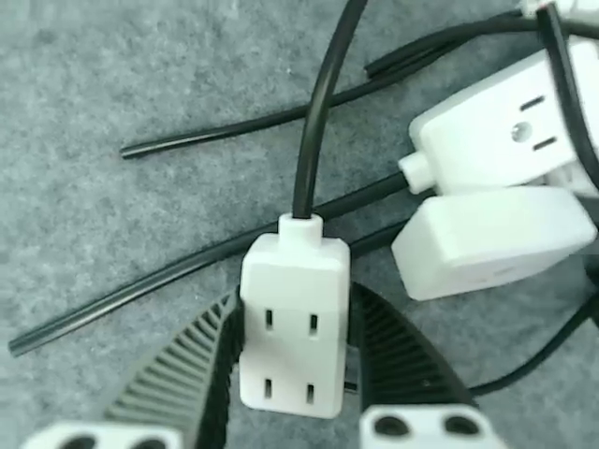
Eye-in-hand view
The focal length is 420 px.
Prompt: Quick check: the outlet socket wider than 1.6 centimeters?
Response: yes

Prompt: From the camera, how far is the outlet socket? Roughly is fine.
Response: around 11 centimeters

